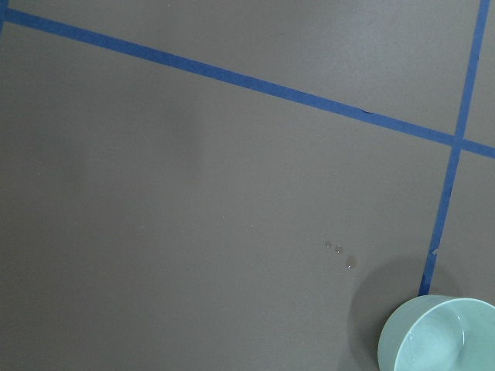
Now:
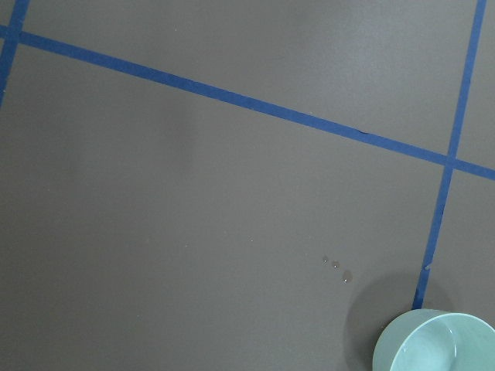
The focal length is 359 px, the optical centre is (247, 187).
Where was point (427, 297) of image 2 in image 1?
[434, 283]
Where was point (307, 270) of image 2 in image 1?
[309, 256]
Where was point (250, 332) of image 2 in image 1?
[250, 320]
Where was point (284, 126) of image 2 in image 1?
[284, 106]
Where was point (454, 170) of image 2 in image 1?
[462, 151]
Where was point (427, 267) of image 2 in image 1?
[434, 252]
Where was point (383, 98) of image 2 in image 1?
[387, 76]
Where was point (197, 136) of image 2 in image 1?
[193, 117]
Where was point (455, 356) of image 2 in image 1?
[463, 344]
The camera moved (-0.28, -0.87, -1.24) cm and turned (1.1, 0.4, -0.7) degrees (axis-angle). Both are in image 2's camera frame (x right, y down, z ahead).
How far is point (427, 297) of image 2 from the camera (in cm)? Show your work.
In image 1: (434, 283)
Lens distortion: small
Without the rotation = (434, 283) rotated by (-1.1, -0.4, 0.7) degrees = (431, 292)
Shift in y = 292 − 297 = -5 px, too small to triangulate
Depth ≈ 34.5 cm
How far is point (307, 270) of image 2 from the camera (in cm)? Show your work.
In image 1: (309, 256)
Lens distortion: small
Without the rotation = (309, 256) rotated by (-1.1, -0.4, 0.7) degrees = (306, 264)
Shift in y = 264 − 270 = -6 px, too small to triangulate
Depth ≈ 32.6 cm
